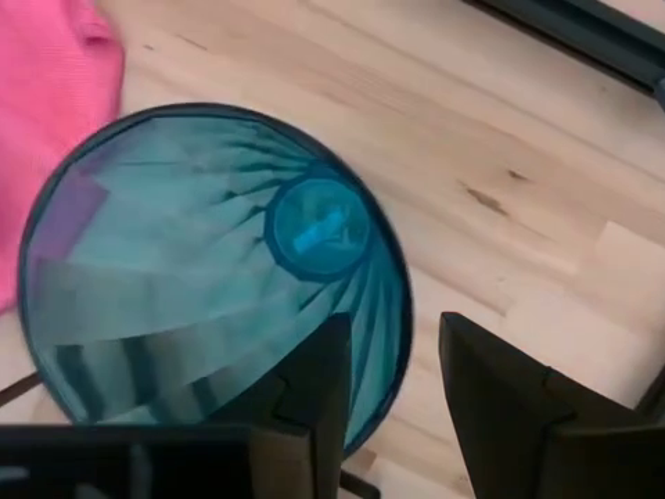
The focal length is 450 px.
**Question:** What's the distance from my viewpoint to point <381, 477> in centimetres?
**Answer:** About 27.5 cm.

**Question:** camera to point <428, 402> distance pls
I need it in centimetres.
**Answer:** Its depth is about 26.4 cm.

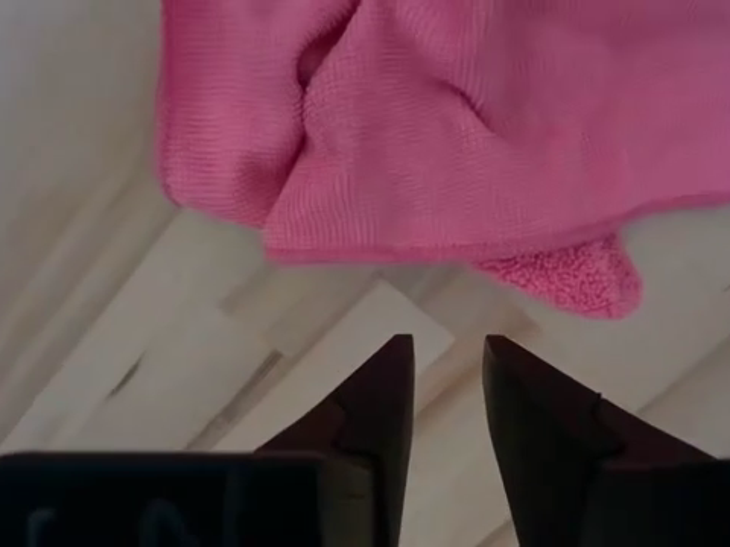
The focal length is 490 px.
**Question:** What's the distance from my viewpoint to point <198, 82> in centimetres?
**Answer:** About 15.1 cm.

**Question:** camera to point <475, 140> distance pls
I need it in centimetres.
**Answer:** Its depth is about 14.1 cm.

